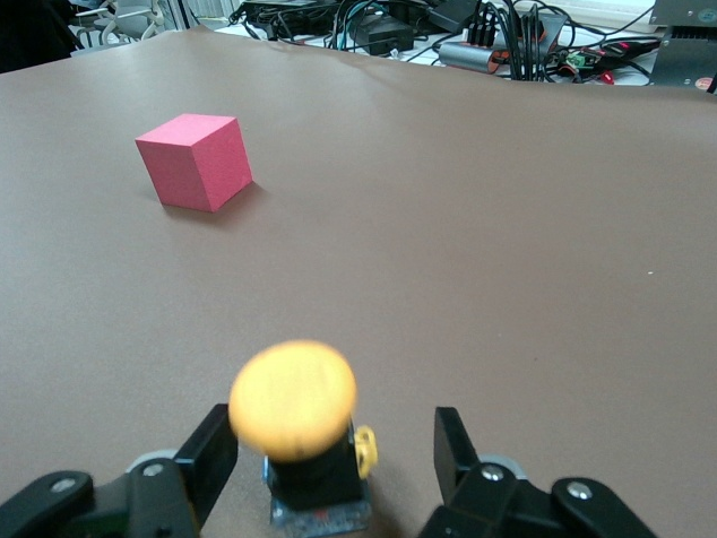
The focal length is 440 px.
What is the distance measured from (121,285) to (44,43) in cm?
188.5

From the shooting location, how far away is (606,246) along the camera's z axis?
286 millimetres

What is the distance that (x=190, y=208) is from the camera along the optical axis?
1.229ft

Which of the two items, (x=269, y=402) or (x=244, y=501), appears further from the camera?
(x=244, y=501)

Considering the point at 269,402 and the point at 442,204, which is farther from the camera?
the point at 442,204

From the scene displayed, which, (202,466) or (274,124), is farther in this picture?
(274,124)

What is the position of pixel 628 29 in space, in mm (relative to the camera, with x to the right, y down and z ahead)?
(446, -396, 718)

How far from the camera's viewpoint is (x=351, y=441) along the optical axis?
0.14m

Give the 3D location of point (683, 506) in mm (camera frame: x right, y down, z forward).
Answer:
(123, 90, 162)

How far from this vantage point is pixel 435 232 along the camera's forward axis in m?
0.32

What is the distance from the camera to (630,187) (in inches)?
13.36

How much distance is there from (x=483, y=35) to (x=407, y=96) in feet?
0.64

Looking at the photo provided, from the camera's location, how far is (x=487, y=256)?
290 mm

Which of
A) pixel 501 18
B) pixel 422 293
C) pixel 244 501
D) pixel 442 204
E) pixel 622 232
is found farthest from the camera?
pixel 501 18

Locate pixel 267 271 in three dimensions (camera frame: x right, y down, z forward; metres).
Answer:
(-0.062, 0.002, 0.298)

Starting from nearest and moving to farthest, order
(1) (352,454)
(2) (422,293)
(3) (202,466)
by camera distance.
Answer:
(3) (202,466), (1) (352,454), (2) (422,293)

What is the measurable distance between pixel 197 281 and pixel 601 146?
36.6 centimetres

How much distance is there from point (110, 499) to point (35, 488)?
0.052 feet

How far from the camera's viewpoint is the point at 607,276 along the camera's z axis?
264 mm

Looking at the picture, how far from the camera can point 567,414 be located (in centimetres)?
19.6

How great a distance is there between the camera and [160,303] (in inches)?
11.13

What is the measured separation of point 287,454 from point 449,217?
24.4 cm

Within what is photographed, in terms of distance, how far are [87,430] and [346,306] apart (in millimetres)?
147
